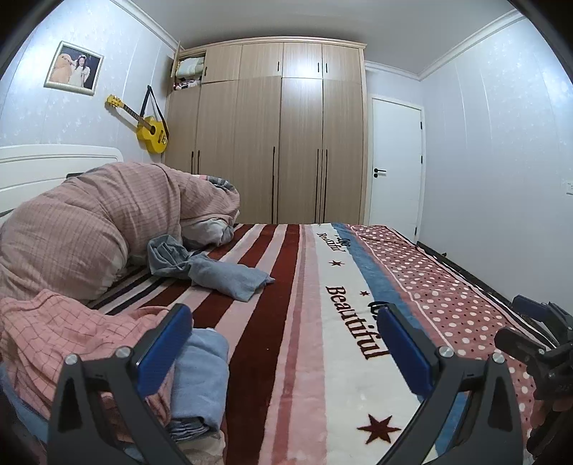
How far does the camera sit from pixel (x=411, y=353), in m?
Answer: 0.071 m
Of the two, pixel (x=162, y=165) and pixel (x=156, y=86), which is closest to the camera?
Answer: Pixel (x=162, y=165)
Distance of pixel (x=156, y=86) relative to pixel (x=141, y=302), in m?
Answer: 2.362 m
